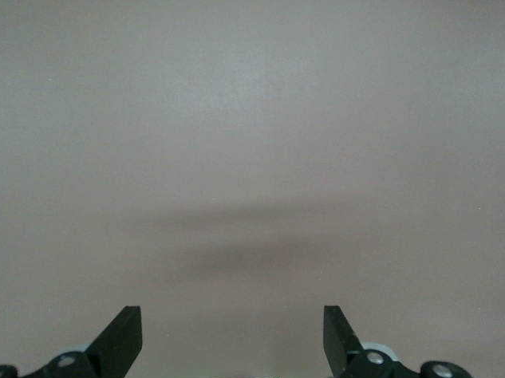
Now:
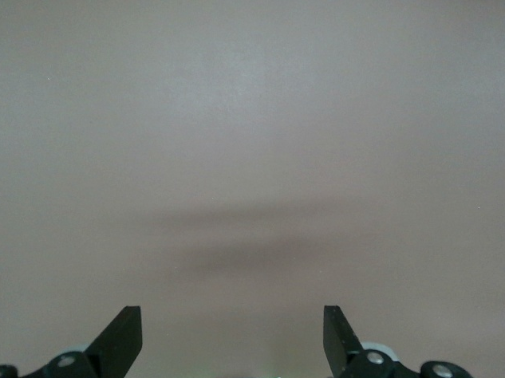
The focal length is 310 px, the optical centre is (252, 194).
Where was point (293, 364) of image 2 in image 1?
[294, 365]
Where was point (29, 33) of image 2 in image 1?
[30, 34]
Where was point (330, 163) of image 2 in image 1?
[330, 163]
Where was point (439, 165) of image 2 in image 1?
[439, 166]
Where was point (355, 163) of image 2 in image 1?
[355, 163]
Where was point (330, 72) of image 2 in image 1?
[331, 73]
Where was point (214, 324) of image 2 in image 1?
[214, 324]
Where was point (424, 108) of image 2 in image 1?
[424, 108]
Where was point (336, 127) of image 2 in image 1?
[336, 127]
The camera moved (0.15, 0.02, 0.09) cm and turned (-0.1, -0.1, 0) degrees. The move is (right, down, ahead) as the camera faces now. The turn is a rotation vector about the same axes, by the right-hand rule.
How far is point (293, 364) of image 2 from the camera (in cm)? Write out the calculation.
In image 1: (294, 365)
Lens distortion: small
With the camera's turn undone = (294, 365) rotated by (0.1, 0.1, 0) degrees = (295, 364)
Shift in x = 295 − 293 = 2 px, too small to triangulate
Depth ≈ 67.0 cm
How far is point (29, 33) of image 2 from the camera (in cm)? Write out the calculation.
In image 1: (30, 34)
Lens distortion: small
With the camera's turn undone = (30, 34) rotated by (0.1, 0.1, 0) degrees = (31, 34)
Shift in x = 31 − 29 = 2 px, too small to triangulate
Depth ≈ 52.2 cm
